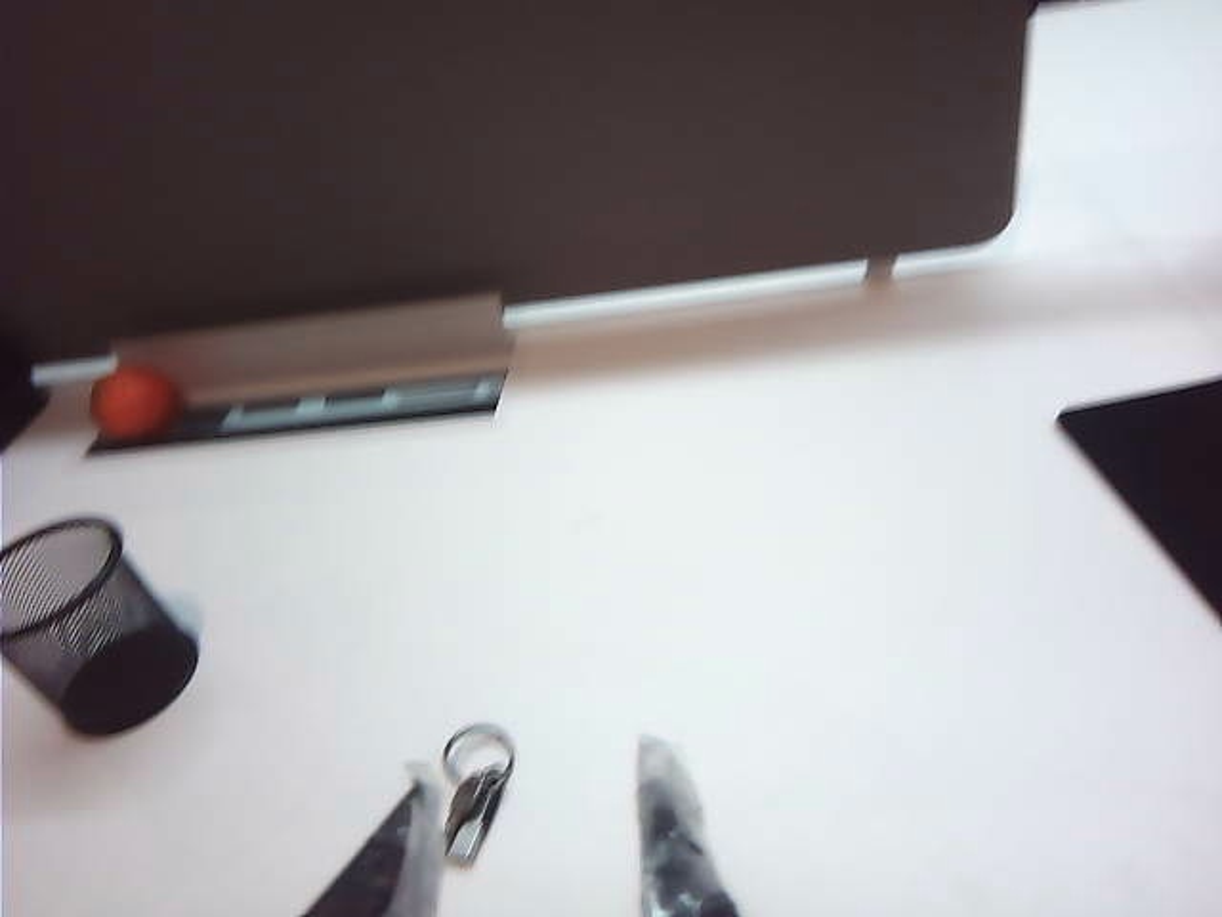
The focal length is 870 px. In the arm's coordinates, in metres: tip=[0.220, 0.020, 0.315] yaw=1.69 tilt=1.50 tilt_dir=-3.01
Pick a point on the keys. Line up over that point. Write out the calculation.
Keys: pixel (472, 778)
Going straight down, the gripper lands: below the image
Error right in the image ≈ -0.128 m
Error up in the image ≈ 0.205 m
Image right, in the arm's axes = (cos(yaw), sin(yaw)) = (cos(1.69), sin(1.69)) = (-0.119, 0.993)
Image up, in the arm's axes = (-sin(yaw), cos(yaw)) = (-0.993, -0.119)
Move = error right · image right + error up · image up = -0.128 · (-0.119, 0.993) + 0.205 · (-0.993, -0.119) = (-0.188, -0.151) m
New position = tip + move = (0.220, 0.020) + (-0.188, -0.151) = (0.032, -0.131) m
Length of the move = √((-0.188)² + (-0.151)²) = 0.241 m
Lined up already (within 0.02 m)? 0.241 ≥ 0.02, so no
